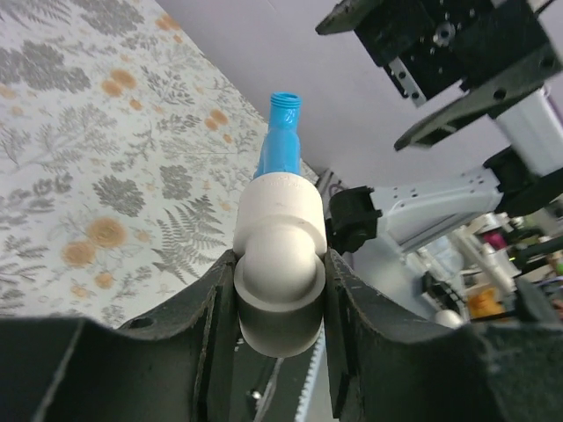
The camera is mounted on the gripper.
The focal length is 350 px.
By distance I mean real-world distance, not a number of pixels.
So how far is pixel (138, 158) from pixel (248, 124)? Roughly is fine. 0.30 m
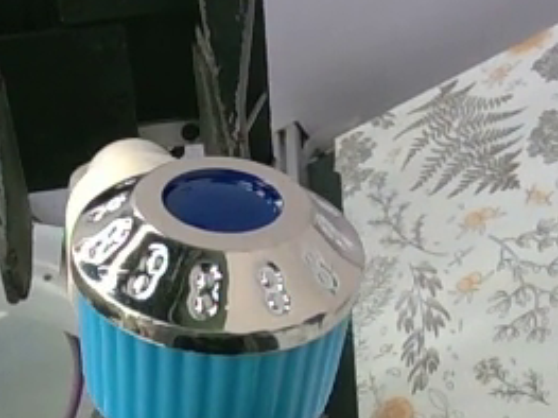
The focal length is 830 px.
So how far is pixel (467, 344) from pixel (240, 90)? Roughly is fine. 0.34 m
